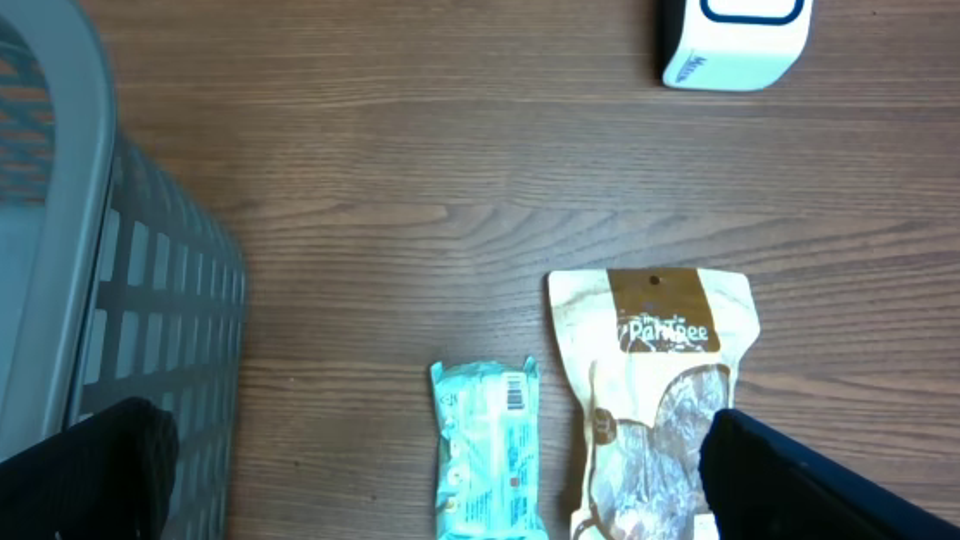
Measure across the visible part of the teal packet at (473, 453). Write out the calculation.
Actual span ≈ 6.8 cm
Edge pixels: (439, 455), (537, 450)
Apparent span = sqrt((537 - 439)^2 + (455 - 450)^2) = 98 px
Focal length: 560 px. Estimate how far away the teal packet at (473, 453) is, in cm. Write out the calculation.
Distance from the camera = focal length * actual span / apparent span = 560 * 6.8 / 98 = 38.9 cm
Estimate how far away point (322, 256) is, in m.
0.434
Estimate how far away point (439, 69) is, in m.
0.460
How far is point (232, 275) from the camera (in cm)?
37.0
